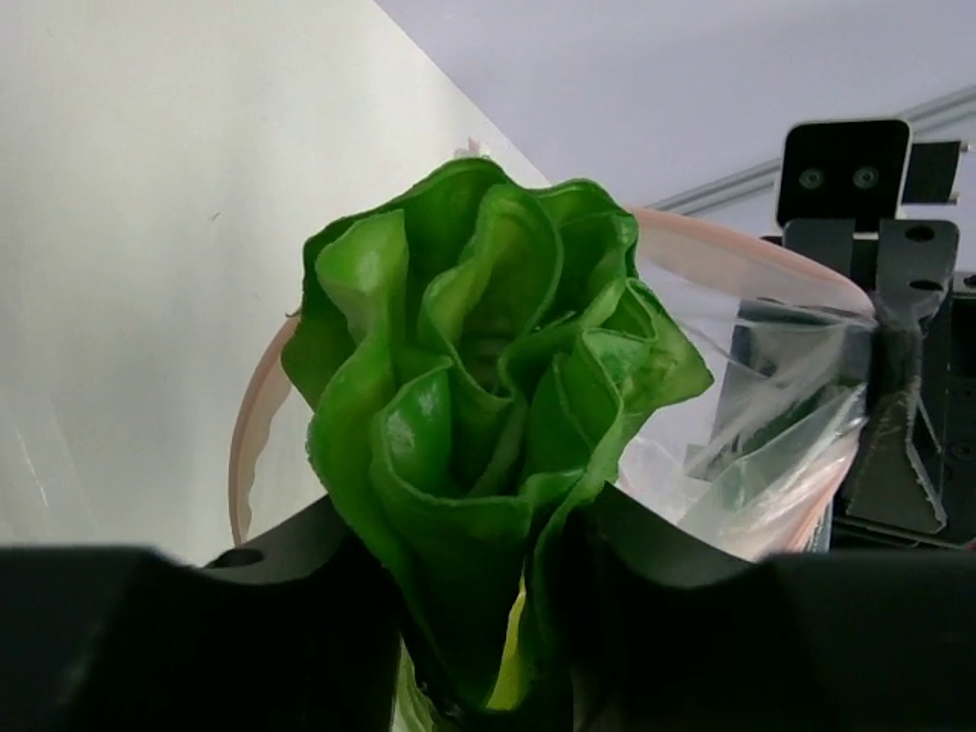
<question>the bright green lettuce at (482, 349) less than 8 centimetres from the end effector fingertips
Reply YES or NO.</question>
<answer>YES.</answer>
